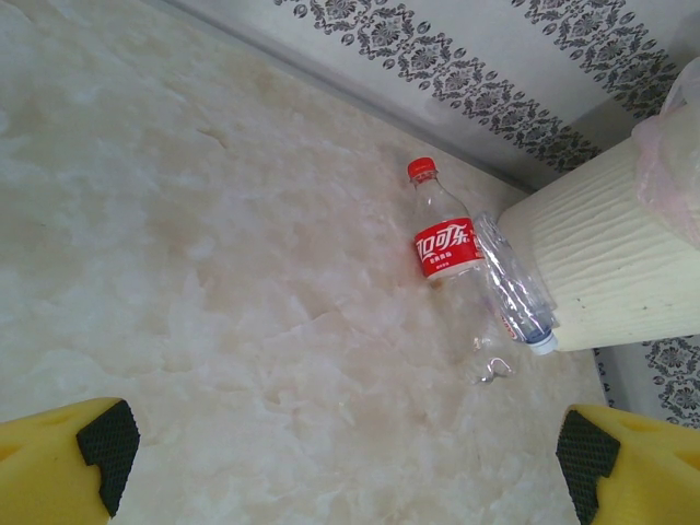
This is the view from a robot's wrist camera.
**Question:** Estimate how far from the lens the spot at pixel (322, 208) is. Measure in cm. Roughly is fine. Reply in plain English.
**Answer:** From the lens, the spot at pixel (322, 208) is about 41 cm away.

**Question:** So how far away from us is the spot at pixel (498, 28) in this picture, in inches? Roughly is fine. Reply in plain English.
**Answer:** The spot at pixel (498, 28) has a depth from the camera of 18 in.

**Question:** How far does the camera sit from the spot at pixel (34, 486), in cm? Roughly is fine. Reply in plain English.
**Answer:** The range from the camera to the spot at pixel (34, 486) is 6 cm.

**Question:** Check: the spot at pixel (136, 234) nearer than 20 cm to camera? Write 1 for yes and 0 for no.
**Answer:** 0

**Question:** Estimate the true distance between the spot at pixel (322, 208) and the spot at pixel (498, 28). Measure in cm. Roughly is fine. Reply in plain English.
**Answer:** The vector from the spot at pixel (322, 208) to the spot at pixel (498, 28) has a length of 28 cm.

